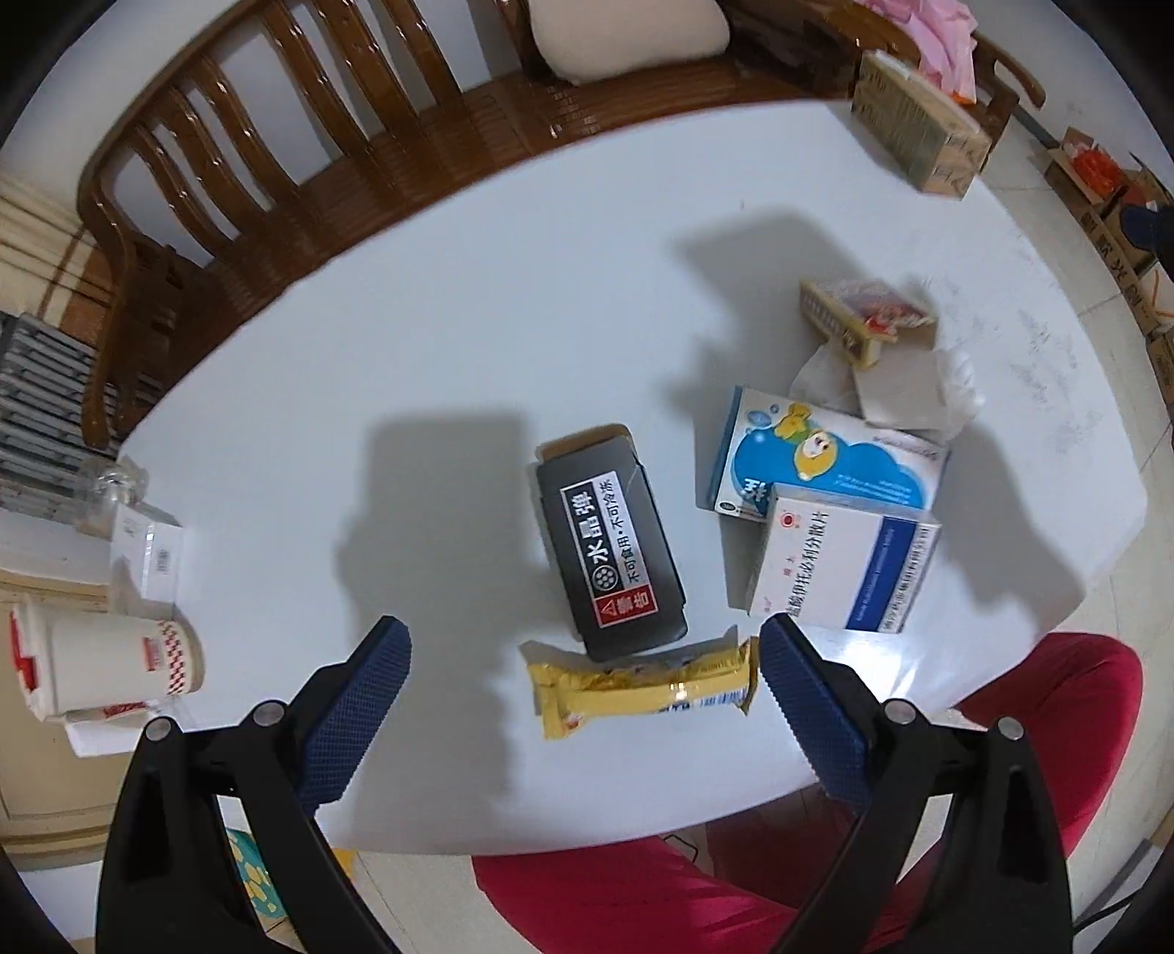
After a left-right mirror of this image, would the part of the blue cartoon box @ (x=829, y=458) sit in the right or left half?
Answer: left
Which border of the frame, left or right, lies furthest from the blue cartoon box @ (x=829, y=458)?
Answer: left
